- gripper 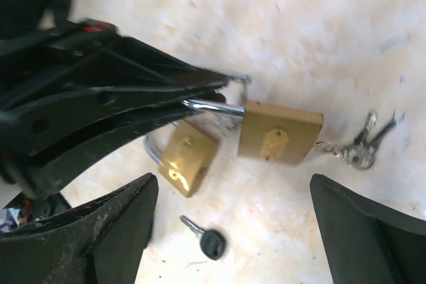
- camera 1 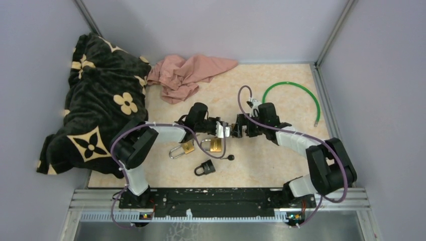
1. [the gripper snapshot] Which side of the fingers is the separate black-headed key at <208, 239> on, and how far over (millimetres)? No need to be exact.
31 left
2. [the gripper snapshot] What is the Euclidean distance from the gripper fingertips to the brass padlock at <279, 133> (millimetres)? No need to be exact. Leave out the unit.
43
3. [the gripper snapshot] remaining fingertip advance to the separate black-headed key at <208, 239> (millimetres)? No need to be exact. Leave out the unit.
11
